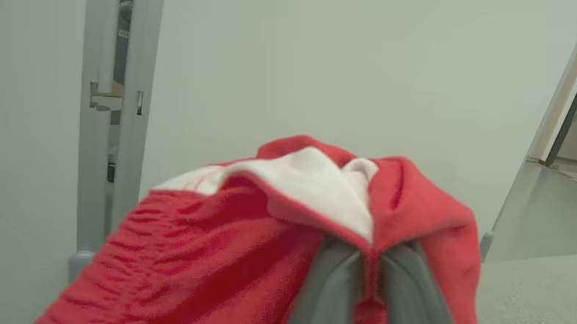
Tell which is farther away: the spot at pixel x=549, y=190 or the spot at pixel x=63, y=255.

The spot at pixel x=549, y=190

Tell which is farther away: the spot at pixel x=9, y=230 or the spot at pixel x=1, y=28.

The spot at pixel x=9, y=230

Estimate the distance from the camera to the spot at pixel x=89, y=28.

0.502 m

Is the spot at pixel x=187, y=38 more distant from the camera than 1.3 m? Answer yes or no.

No

